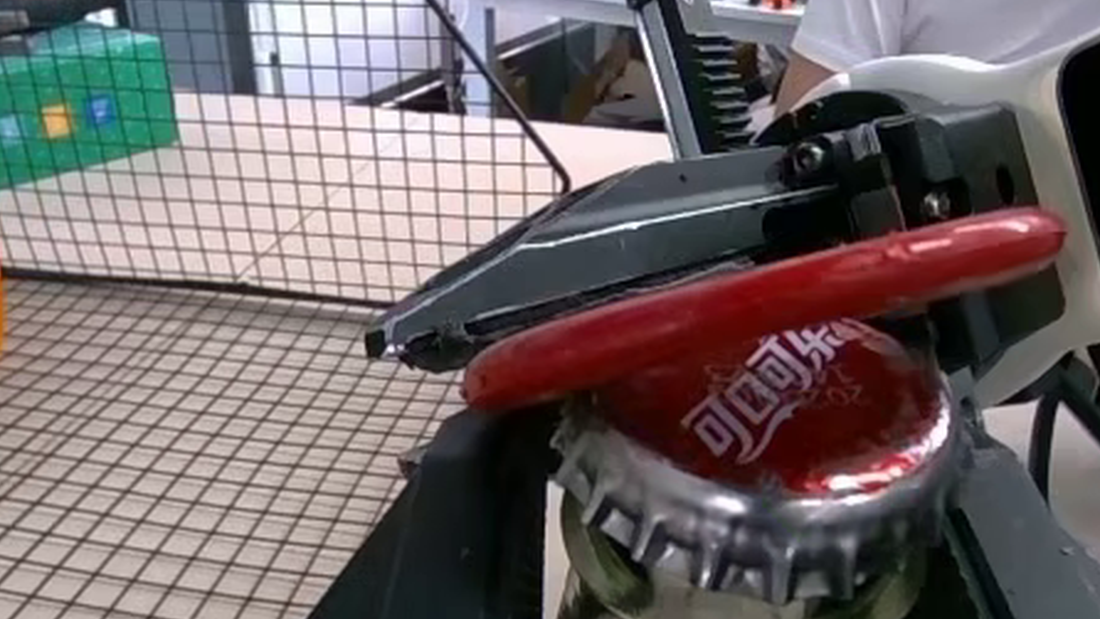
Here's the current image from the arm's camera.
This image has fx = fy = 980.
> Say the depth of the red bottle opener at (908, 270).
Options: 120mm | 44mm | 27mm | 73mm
73mm
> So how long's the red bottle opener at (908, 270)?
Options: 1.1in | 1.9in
1.9in
